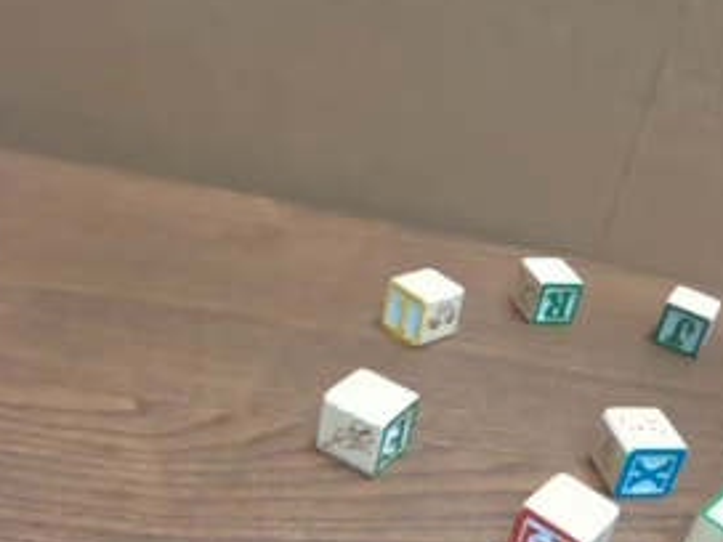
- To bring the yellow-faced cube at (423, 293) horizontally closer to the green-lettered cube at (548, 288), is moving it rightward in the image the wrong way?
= no
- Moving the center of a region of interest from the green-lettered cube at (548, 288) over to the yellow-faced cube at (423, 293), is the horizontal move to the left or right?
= left
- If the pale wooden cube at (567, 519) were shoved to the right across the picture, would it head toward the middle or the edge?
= the edge
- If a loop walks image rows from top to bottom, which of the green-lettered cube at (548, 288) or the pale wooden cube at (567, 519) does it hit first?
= the green-lettered cube
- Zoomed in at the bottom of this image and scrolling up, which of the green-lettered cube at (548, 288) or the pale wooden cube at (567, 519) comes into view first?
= the pale wooden cube
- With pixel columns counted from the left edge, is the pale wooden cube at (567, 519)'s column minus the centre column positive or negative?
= positive
